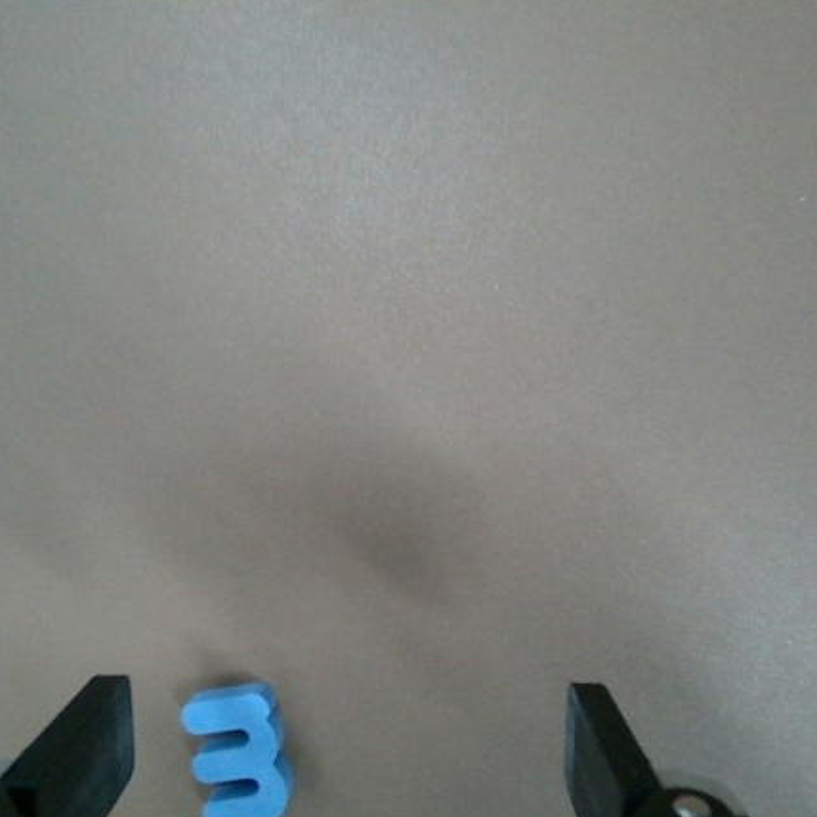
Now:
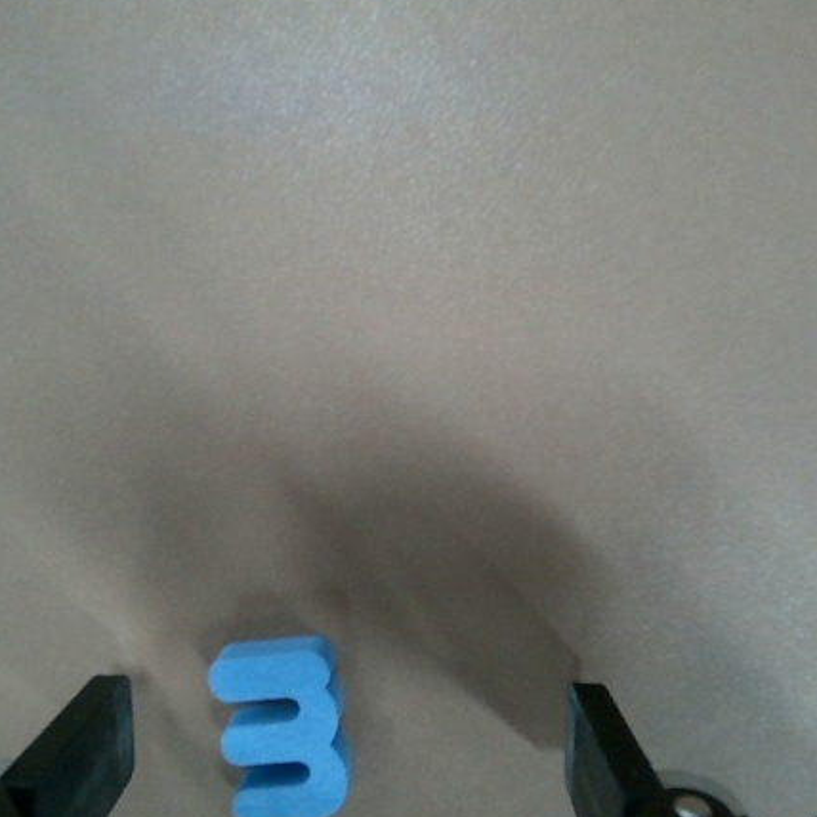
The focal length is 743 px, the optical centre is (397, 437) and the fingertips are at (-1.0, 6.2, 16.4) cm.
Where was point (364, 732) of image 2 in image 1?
[300, 754]
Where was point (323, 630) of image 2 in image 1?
[264, 676]
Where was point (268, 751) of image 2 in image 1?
[227, 771]
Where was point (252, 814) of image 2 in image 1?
out of view
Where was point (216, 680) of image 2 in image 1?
[188, 718]
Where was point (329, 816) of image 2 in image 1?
out of view
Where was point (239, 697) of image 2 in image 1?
[205, 731]
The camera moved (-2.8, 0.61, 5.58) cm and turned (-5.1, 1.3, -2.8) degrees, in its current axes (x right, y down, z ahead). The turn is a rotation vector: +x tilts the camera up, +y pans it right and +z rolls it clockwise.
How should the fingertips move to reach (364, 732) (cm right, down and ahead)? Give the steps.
Match in image 1: (300, 754)
Lens distortion: small
Without the rotation = (300, 754) rotated by (5.1, -1.3, 2.8) degrees = (273, 674)
Shift in x = 273 - 364 = -91 px
Pixels from centre = 273 - 397 = -124 px
Depth = (focal length * move right - pixels from centre * move ahead) / shift = (743 * (-2.8) - (-124) * 5.58) / (-91) = (-2080.4 - (-691.92)) / (-91) = -1388.48 / (-91) = 15.3 cm
Right of the camera = (x - centre x) * depth / focal length = (364 - 397) * 15.3 / 743 = -0.7 cm
Down from the camera = (y - centre y) * depth / focal length = (732 - 437) * 15.3 / 743 = 6.1 cm
From the fingertips = (right, down, depth) - fingertips = (-0.7, 6.1, 15.3) - (-1.0, 6.2, 16.4) = (0.3, -0.1, -1.1) cm
Between the fingers? yes
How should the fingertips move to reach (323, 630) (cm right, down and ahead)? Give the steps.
Match in image 1: (264, 676)
Lens distortion: small
Without the rotation = (264, 676) rotated by (5.1, -1.3, 2.8) degrees = (240, 599)
Shift in x = 240 - 323 = -83 px
Pixels from centre = 240 - 397 = -157 px
Depth = (focal length * move right - pixels from centre * move ahead) / shift = (743 * (-2.8) - (-157) * 5.58) / (-83) = (-2080.4 - (-876.06)) / (-83) = -1204.34 / (-83) = 14.5 cm
Right of the camera = (x - centre x) * depth / focal length = (323 - 397) * 14.5 / 743 = -1.4 cm
Down from the camera = (y - centre y) * depth / focal length = (630 - 437) * 14.5 / 743 = 3.8 cm
From the fingertips = (right, down, depth) - fingertips = (-1.4, 3.8, 14.5) - (-1.0, 6.2, 16.4) = (-0.4, -2.4, -1.9) cm
Between the fingers? no
